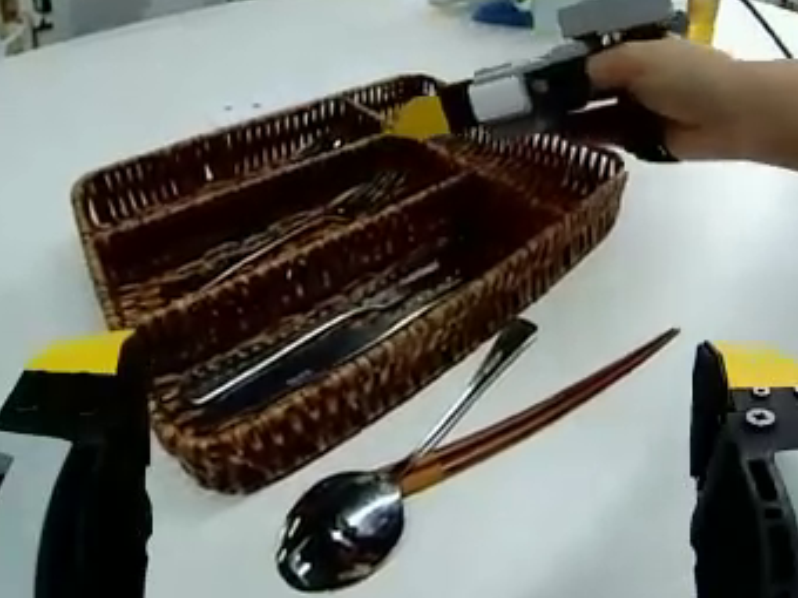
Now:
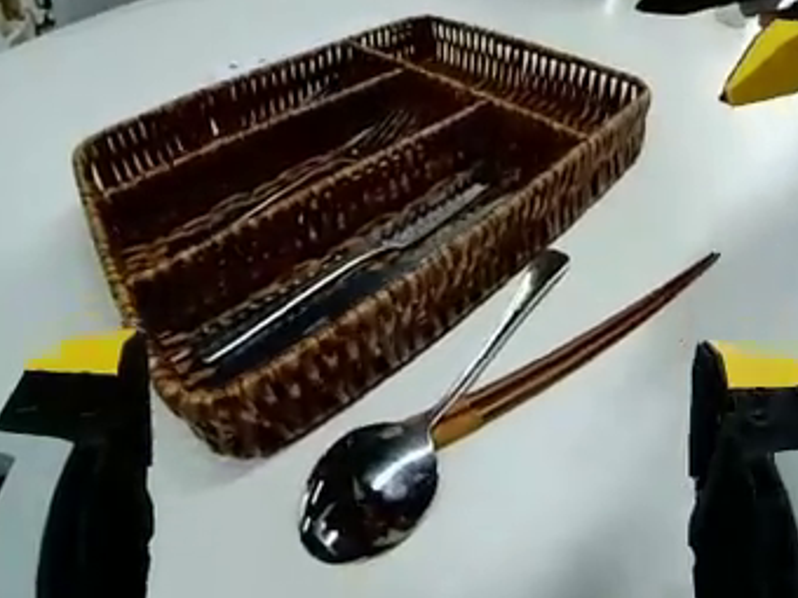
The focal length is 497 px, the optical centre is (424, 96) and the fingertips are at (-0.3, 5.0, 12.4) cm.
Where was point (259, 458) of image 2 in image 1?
[241, 494]
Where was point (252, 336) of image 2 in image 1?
[239, 382]
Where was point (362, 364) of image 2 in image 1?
[340, 417]
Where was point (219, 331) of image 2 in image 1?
[208, 375]
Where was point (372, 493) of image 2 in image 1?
[345, 530]
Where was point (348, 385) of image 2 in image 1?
[327, 435]
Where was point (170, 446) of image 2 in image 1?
[161, 471]
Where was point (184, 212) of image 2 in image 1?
[177, 256]
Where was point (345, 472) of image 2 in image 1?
[321, 511]
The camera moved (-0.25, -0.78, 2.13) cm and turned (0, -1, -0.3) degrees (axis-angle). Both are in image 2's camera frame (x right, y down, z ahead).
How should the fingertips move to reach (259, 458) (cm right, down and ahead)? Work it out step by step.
In image 1: (241, 494)
Lens distortion: too large to triangulate
Estimated depth ≈ 16.5 cm
Right of the camera ≈ -7.2 cm
Down from the camera ≈ 15.7 cm
Offset = (right, down, depth) − fingertips = (-7.2, 15.7, 16.5) − (-0.3, 5.0, 12.4) = (-6.9, 10.7, 4.1) cm
Between the fingers? no
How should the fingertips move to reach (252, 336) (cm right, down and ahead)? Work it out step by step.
In image 1: (239, 382)
Lens distortion: too large to triangulate
Estimated depth ≈ 22.3 cm
Right of the camera ≈ -8.8 cm
Down from the camera ≈ 12.3 cm
Offset = (right, down, depth) − fingertips = (-8.8, 12.3, 22.3) − (-0.3, 5.0, 12.4) = (-8.5, 7.3, 9.9) cm
Between the fingers? no
